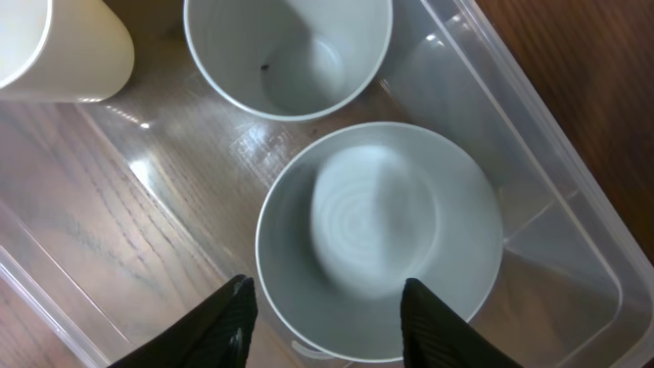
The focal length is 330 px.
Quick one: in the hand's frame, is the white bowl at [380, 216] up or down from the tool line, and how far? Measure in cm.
4cm down
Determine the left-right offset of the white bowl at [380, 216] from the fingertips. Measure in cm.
4cm right
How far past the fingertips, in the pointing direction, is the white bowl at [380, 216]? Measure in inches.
approx. 5in
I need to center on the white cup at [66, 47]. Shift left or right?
left
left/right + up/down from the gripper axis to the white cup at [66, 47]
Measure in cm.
10cm left, 7cm up
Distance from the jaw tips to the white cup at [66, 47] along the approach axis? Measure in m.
approx. 0.07m
